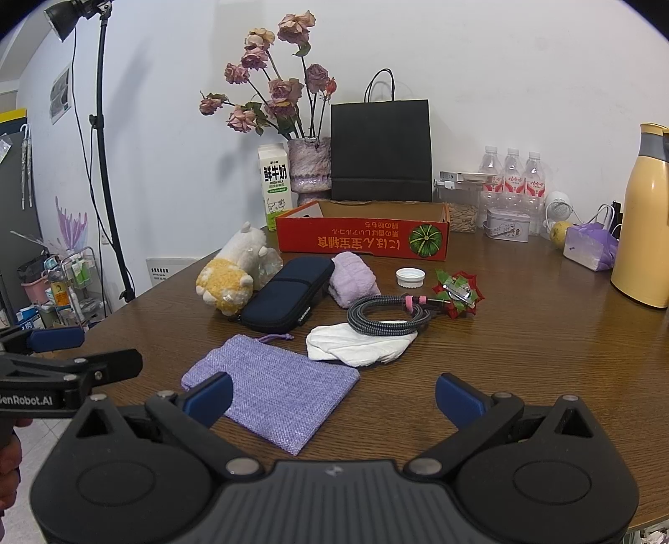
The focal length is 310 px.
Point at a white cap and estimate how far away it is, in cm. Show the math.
Pixel: (411, 277)
Edge pixels: (396, 278), (424, 278)
Size in the image = 424 - 396 = 28 px
Physical size: about 4.0 cm
Depth = focal length * physical size / size in the image = 310 * 4.0 / 28 = 44.3 cm
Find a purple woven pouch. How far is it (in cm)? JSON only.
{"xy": [272, 389], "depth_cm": 25.3}
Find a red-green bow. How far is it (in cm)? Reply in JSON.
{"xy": [458, 289], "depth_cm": 34.2}
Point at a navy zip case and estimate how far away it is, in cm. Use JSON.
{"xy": [284, 293], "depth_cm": 35.6}
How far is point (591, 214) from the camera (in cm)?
63.4
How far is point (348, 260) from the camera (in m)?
0.413
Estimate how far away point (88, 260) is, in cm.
129.1
